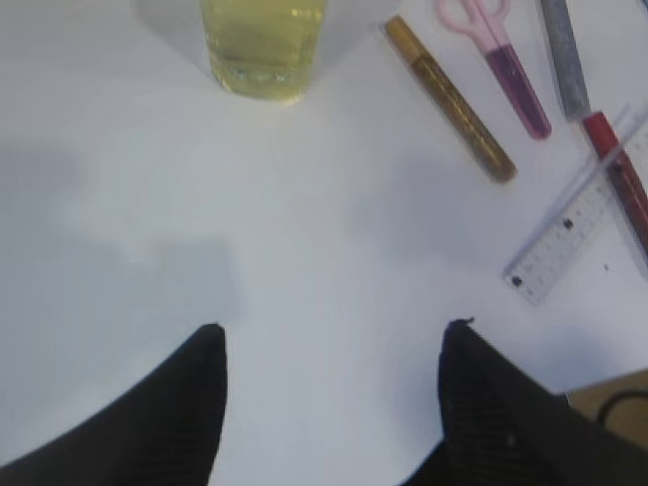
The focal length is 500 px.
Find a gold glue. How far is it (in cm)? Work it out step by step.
Pixel: (449, 97)
Opposite edges: (389, 21), (509, 179)
Apparent span = √((509 − 389)² + (179 − 21)²) = 198 px
Actual span ≈ 12.6 cm
Distance = focal length × actual span / apparent span = 500 × 12.6 / 198 = 31.8 cm
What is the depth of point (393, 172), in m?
0.31
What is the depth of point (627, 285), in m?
0.32
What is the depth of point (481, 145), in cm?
31.2
